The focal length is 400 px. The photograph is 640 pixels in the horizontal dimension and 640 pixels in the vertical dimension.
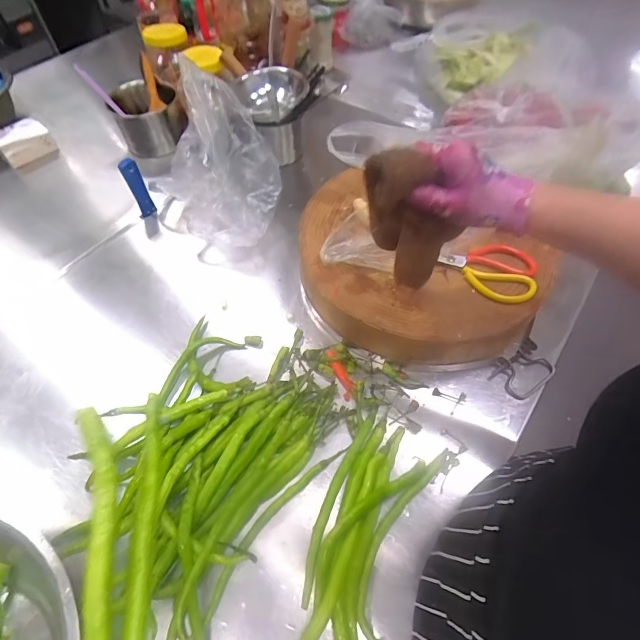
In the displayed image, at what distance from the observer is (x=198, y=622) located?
442 millimetres

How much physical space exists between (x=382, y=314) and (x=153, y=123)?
697mm

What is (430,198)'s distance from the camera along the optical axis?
1.258 ft

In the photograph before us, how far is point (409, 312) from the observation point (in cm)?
58.6

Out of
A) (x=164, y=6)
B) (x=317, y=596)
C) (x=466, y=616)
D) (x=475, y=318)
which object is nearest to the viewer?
(x=466, y=616)

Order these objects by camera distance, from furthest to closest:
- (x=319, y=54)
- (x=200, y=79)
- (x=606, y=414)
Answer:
(x=319, y=54), (x=200, y=79), (x=606, y=414)

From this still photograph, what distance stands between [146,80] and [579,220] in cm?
95.5

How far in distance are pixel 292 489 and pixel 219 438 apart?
0.117 meters

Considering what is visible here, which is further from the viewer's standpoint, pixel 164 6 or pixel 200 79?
pixel 164 6

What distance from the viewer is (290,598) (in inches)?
18.69

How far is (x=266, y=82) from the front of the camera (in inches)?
31.11

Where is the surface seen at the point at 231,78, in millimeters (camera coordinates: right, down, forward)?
(-187, -509, 839)

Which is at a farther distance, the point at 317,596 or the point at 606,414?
the point at 317,596

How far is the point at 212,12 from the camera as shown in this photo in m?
0.907

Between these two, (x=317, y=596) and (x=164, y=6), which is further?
(x=164, y=6)

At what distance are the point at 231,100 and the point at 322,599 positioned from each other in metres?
0.791

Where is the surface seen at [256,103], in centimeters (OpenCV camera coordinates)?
(-12.9, -44.2, 81.2)

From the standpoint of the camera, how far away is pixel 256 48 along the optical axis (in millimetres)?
898

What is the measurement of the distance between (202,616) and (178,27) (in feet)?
3.608

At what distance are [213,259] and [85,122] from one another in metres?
0.590

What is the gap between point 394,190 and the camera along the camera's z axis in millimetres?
375

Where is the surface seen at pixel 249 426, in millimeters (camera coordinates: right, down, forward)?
(-94, 141, 528)

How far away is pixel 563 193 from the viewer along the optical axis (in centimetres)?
36.8
